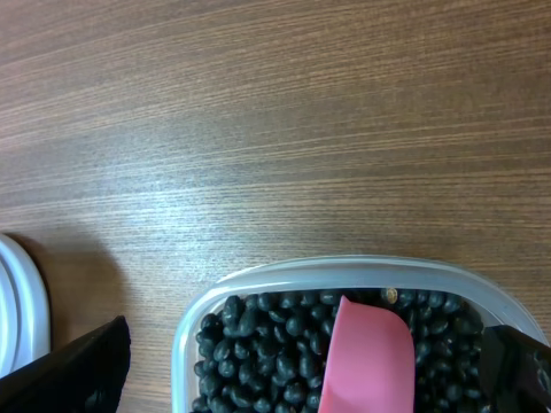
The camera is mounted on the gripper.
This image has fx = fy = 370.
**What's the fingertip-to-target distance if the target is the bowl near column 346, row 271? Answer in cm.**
approx. 6.3 cm

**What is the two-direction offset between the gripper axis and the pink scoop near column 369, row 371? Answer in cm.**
2.2 cm right, 4.5 cm down

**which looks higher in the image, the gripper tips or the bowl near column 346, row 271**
the bowl near column 346, row 271

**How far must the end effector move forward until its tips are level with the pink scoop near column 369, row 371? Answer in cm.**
approx. 3.1 cm

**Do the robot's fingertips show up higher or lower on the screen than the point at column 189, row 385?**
higher

